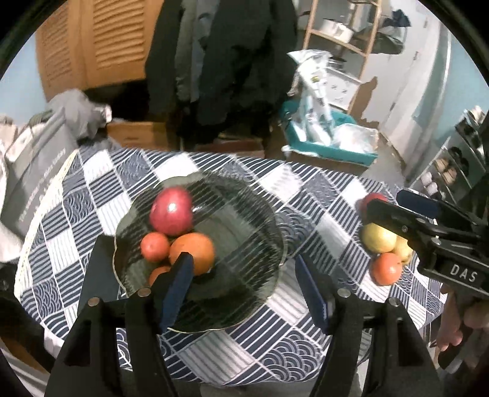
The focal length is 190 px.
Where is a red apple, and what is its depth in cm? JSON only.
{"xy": [170, 215], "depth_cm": 24.1}
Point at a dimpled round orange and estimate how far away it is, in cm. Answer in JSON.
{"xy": [197, 244], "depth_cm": 22.4}
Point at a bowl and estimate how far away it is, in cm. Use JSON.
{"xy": [237, 218], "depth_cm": 31.7}
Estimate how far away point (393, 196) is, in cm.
39.6
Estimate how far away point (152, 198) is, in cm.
28.5
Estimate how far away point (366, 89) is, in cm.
118.1
